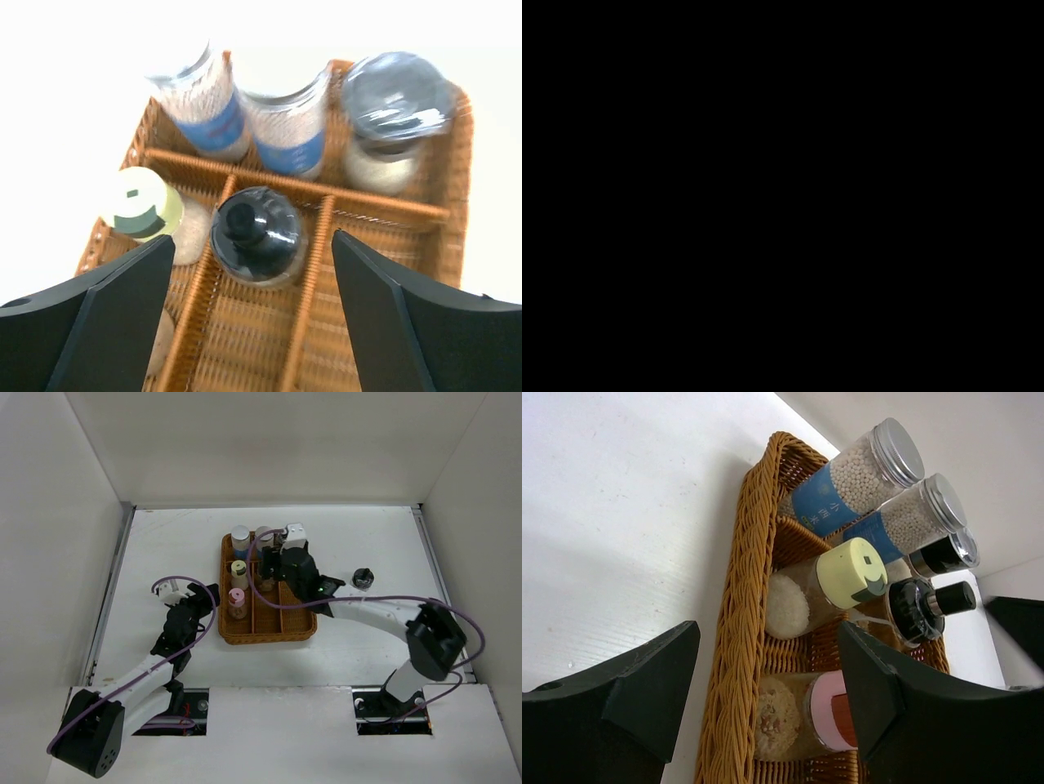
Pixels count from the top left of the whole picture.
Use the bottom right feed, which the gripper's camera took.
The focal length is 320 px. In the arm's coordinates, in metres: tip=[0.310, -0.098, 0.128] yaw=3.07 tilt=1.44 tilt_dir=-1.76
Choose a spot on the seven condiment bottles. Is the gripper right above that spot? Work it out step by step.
Seven condiment bottles: pixel (853, 487)
Going straight down, the gripper lands at: (664, 677)
Gap right in the picture ≈ 0.088 m
Gap up in the picture ≈ 0.152 m
Picture right, in the arm's axes = (cos(yaw), sin(yaw)) = (cos(3.07), sin(3.07)) = (-0.997, 0.072)
Picture up, in the arm's axes = (-sin(yaw), cos(yaw)) = (-0.072, -0.997)
Move = gap right × picture right + gap up × picture up = 0.088 × (-0.997, 0.072) + 0.152 × (-0.072, -0.997) = (-0.099, -0.145) m
Target = tip + move = (0.310, -0.098) + (-0.099, -0.145) = (0.211, -0.243) m
Distance to move = √((-0.099)² + (-0.145)²) = 0.176 m
Lined up (within 0.02 m)? 0.176 ≥ 0.02, so no
